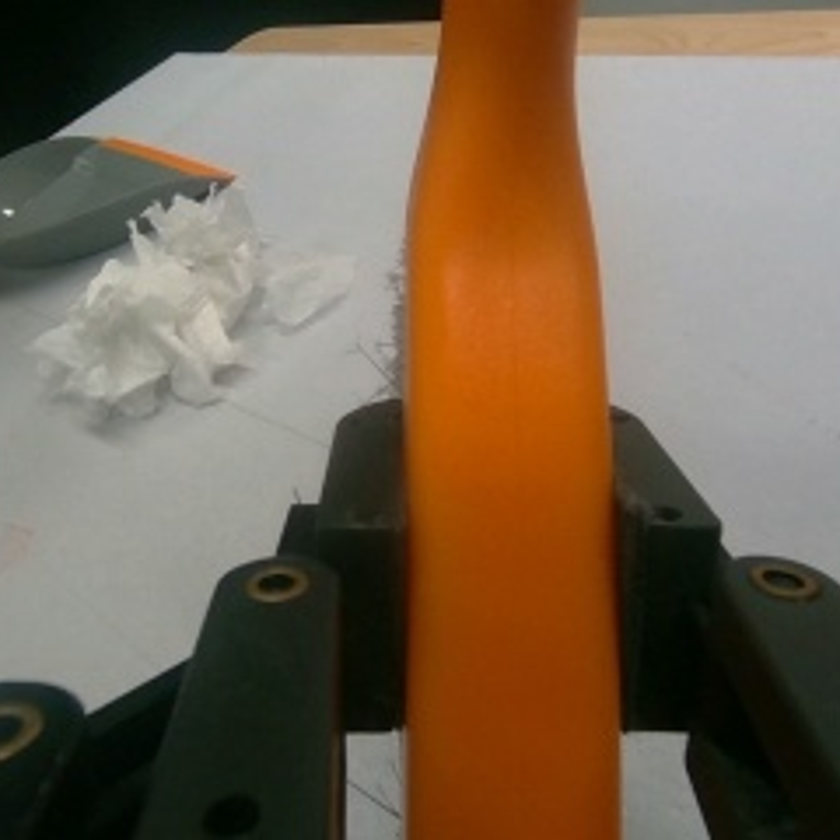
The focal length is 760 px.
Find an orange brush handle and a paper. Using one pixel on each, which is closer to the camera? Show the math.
Orange brush handle: pixel (512, 610), depth ≈ 7.6 cm
Paper: pixel (141, 344), depth ≈ 31.2 cm
Comparison: 7.6 < 31.2
Closer to the camera: orange brush handle
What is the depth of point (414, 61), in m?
0.51
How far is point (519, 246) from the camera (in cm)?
8.6
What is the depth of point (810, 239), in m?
0.28
